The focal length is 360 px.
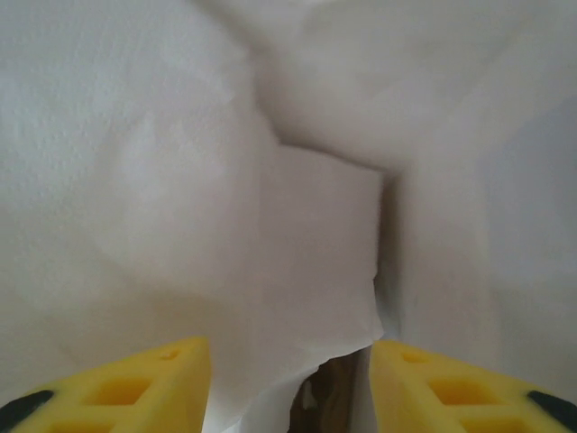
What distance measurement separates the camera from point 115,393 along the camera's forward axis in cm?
7.1

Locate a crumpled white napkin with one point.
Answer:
[270, 180]

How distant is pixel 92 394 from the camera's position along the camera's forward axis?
66 mm

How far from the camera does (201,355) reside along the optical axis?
8.5 centimetres

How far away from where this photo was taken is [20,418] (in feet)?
0.19

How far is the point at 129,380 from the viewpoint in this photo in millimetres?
71

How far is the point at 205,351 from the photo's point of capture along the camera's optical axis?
8.8 centimetres

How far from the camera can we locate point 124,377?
71 millimetres

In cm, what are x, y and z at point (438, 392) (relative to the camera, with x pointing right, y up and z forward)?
(3.0, -3.5, 7.1)

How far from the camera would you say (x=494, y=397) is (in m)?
0.06

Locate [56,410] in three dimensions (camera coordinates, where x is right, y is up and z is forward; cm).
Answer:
(-3.8, -3.2, 5.8)
